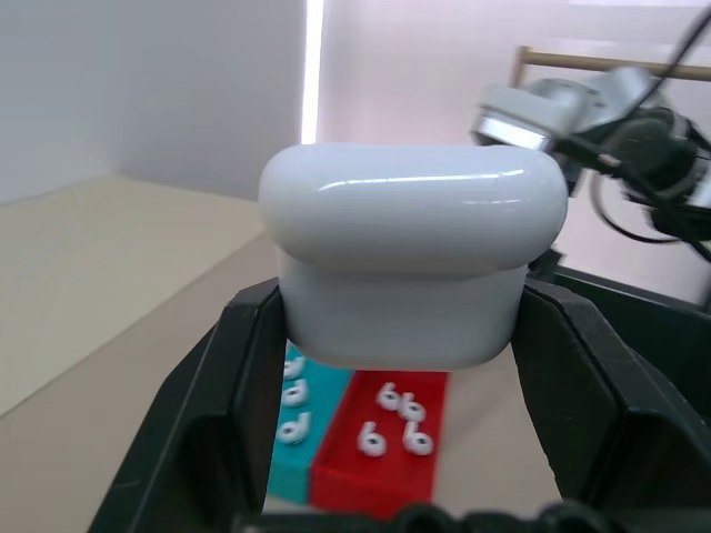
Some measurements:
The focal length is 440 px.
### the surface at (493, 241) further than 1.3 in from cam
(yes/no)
yes

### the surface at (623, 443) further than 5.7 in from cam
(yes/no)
no

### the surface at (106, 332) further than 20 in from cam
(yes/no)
no

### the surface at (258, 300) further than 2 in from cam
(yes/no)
yes

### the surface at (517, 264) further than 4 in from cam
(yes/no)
no

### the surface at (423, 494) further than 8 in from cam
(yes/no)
yes

